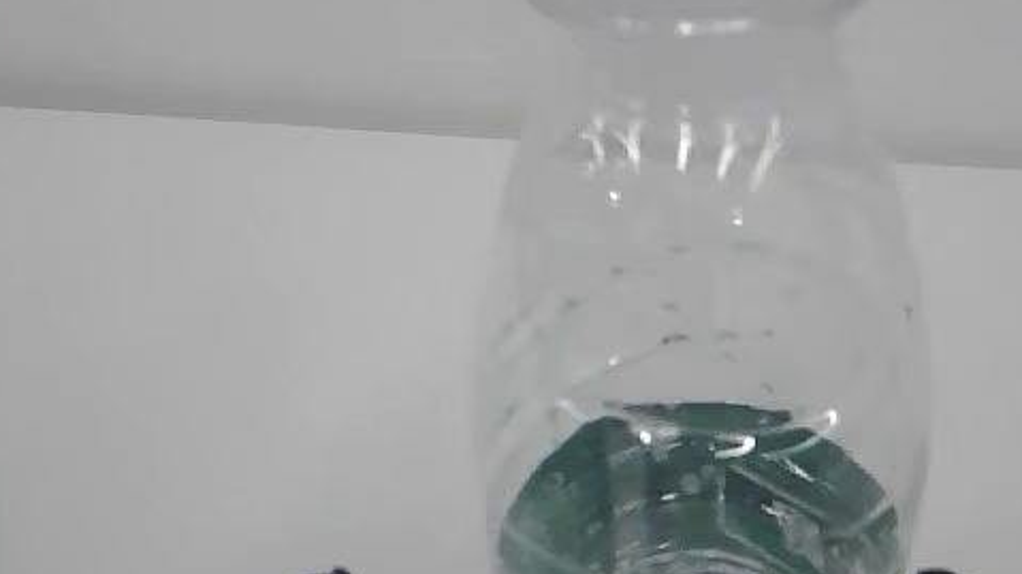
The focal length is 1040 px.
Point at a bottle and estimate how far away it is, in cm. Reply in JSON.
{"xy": [700, 376], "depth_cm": 30.5}
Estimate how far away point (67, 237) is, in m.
0.381
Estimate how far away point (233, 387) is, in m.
0.310
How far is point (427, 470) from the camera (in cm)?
27.8
